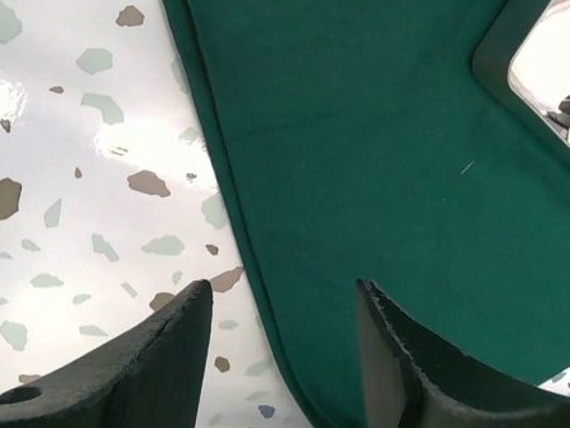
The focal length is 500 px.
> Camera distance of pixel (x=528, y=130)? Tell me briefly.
It's 0.305 meters away.
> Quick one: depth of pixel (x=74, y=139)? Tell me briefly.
Around 0.222 meters.
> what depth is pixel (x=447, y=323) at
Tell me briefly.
It's about 0.362 meters away.
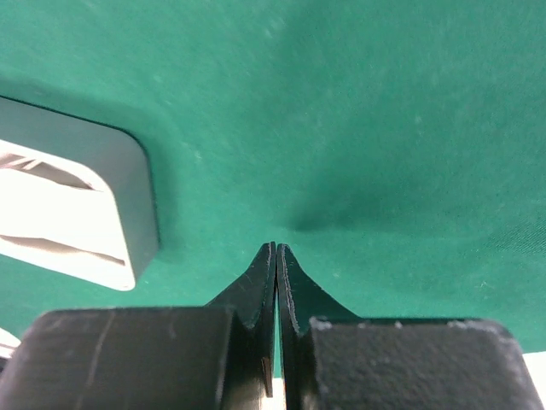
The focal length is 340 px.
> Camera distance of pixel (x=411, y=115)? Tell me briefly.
It's 0.117 meters away.
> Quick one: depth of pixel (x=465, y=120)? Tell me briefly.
Around 0.114 meters.
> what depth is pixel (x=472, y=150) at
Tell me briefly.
It's about 0.120 meters away.
